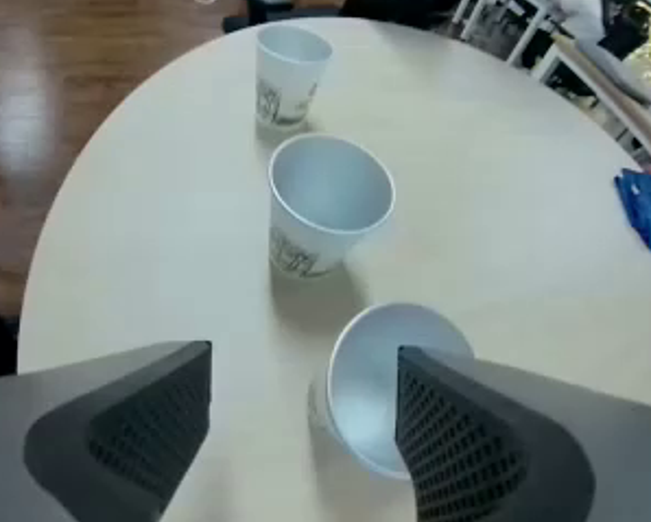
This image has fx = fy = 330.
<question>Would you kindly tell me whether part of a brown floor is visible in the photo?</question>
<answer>Yes, part of a brown floor is visible at the upper left.</answer>
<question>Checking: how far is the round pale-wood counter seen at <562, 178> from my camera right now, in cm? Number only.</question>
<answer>41.6</answer>
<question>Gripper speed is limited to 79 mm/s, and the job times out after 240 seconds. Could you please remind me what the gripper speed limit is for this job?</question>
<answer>The gripper speed is limited to 79 mm/s.</answer>
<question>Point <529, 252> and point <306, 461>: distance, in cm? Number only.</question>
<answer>28.8</answer>
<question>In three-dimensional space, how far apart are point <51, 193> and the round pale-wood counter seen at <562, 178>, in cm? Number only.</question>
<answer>140.5</answer>
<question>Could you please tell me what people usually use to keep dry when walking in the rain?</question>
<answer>People usually use an umbrella or a raincoat to keep dry in the rain.</answer>
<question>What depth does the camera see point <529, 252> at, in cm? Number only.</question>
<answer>32.3</answer>
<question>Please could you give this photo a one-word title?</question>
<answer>Cups</answer>
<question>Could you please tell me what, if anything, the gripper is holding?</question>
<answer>The gripper's jaws are open and it doesn't appear to be holding anything.</answer>
